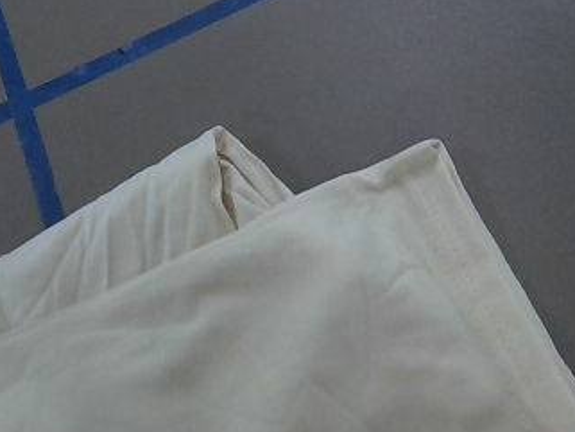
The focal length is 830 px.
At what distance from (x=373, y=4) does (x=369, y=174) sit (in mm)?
83

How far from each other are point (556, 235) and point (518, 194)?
0.022 meters

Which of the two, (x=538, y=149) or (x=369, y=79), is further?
(x=369, y=79)

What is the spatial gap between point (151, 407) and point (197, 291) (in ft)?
0.151

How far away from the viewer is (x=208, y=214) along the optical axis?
342 millimetres

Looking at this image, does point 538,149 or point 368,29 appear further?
point 368,29

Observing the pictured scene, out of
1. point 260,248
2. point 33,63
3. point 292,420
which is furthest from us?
point 33,63

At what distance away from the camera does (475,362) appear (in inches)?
11.94

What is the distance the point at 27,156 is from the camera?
1.244 feet

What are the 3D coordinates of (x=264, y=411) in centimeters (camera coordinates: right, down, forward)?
(-0.8, 7.2, 31.3)

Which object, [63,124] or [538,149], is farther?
[63,124]

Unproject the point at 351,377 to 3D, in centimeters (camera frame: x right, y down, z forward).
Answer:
(2.4, 5.9, 31.0)

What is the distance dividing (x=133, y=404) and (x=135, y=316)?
0.033 metres

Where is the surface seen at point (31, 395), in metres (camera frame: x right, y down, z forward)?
(-0.097, 0.068, 0.332)

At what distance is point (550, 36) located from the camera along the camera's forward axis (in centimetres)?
33.8

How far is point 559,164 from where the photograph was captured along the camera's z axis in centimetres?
32.1

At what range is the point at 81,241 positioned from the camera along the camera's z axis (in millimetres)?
347

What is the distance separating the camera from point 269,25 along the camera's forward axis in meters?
0.372

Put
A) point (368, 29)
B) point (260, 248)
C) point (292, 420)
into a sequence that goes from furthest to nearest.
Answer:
1. point (368, 29)
2. point (260, 248)
3. point (292, 420)

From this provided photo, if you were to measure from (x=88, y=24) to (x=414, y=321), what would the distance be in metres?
0.209

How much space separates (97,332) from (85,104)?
10.7 cm

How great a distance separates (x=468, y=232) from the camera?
1.055 ft

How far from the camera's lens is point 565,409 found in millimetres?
293
